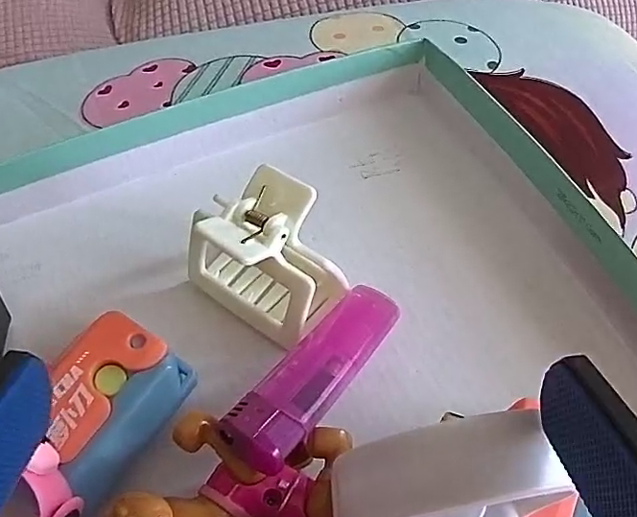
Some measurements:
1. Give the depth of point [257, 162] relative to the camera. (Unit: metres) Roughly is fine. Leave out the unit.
0.25
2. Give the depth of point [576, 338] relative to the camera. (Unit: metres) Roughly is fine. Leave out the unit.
0.20
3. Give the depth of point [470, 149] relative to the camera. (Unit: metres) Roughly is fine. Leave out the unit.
0.25
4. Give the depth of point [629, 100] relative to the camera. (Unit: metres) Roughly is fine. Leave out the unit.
0.28
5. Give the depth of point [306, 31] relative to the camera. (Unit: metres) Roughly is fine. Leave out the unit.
0.32
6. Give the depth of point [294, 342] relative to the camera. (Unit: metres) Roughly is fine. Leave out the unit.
0.19
